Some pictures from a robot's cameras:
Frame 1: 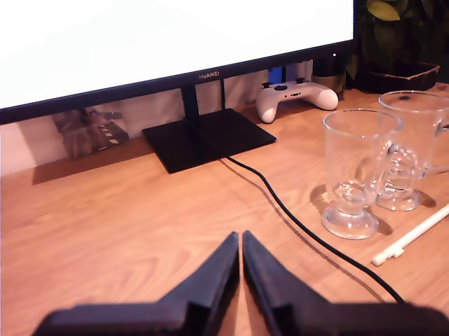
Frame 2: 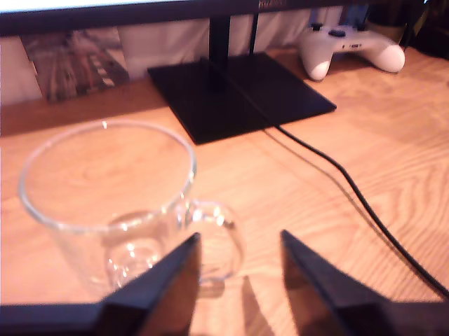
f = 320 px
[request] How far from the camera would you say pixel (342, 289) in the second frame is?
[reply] 3.3 in
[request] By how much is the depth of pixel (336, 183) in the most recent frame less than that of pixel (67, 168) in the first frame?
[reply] 7.2 in
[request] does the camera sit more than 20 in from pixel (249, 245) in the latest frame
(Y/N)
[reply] N
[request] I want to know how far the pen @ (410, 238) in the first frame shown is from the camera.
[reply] 11.5 in
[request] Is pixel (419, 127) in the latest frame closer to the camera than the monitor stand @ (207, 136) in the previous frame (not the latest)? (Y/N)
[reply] Y
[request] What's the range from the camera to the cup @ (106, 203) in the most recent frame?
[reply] 10.0 in
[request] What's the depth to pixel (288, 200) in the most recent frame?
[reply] 10.5 in
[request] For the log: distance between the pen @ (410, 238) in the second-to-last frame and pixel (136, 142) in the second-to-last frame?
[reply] 16.7 in
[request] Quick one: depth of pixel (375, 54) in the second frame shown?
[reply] 18.6 in
